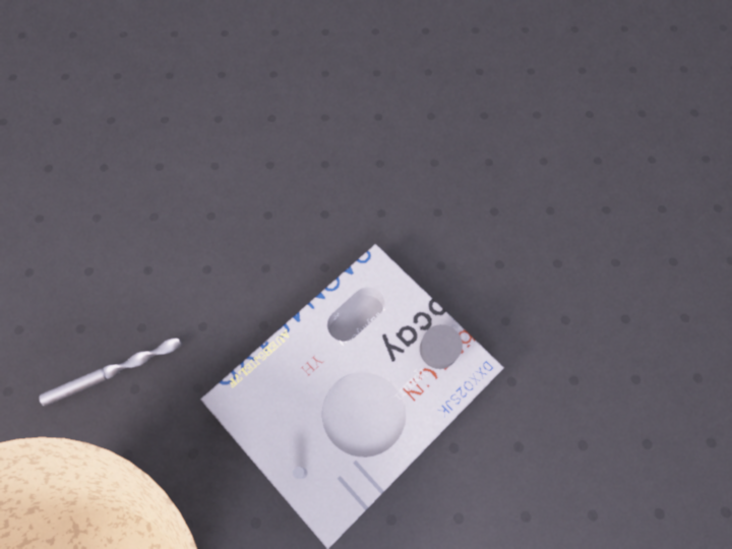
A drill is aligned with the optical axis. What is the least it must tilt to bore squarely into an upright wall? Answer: 70 deg
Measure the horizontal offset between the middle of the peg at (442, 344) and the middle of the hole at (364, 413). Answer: 1.6 in
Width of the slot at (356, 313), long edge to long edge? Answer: 0.6 in
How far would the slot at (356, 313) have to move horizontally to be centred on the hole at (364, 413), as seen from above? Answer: 1.7 in
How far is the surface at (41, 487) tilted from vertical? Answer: 23 deg
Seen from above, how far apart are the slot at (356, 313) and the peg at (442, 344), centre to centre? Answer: 1.5 in
